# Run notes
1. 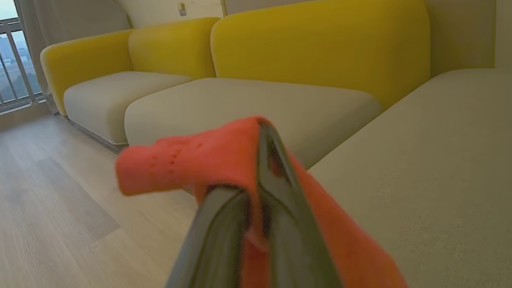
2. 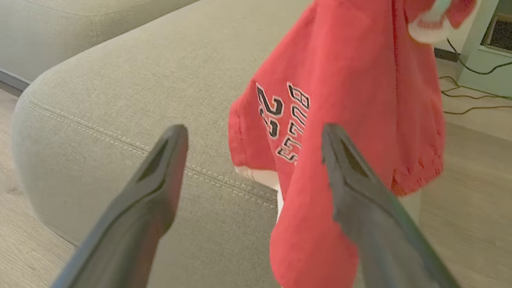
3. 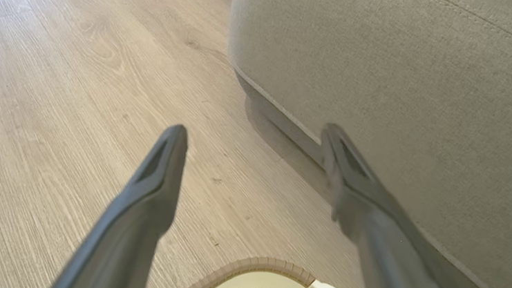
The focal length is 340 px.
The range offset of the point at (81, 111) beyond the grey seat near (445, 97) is 0.9 feet.
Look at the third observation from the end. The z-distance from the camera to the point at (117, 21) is 10.7 feet.
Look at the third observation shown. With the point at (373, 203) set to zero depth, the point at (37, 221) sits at 1.2 feet.
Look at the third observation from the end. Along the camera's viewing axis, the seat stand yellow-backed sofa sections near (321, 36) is 4.3 feet out.
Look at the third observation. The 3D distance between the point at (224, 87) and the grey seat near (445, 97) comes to 1.4 feet.
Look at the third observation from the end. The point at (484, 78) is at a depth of 3.3 feet.
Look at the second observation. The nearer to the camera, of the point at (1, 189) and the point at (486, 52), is the point at (1, 189).
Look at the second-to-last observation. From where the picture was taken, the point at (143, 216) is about 0.3 feet away.
